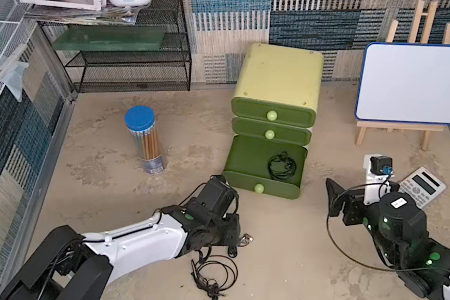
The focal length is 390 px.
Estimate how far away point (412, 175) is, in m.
1.011
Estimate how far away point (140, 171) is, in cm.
103.8
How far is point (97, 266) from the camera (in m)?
0.455
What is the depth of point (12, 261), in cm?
94.9
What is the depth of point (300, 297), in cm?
83.8
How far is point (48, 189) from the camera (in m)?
1.008
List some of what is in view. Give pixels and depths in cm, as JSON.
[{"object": "black earphones large loop", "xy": [270, 162], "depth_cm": 103.5}, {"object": "black earphones round coil", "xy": [280, 165], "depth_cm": 103.3}, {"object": "black wire shelf rack", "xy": [151, 53], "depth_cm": 116.8}, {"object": "green three-drawer cabinet", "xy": [274, 102], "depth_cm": 88.8}, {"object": "small whiteboard on easel", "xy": [403, 86], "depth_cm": 99.6}, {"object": "green sheet on shelf", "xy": [70, 39], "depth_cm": 102.2}]
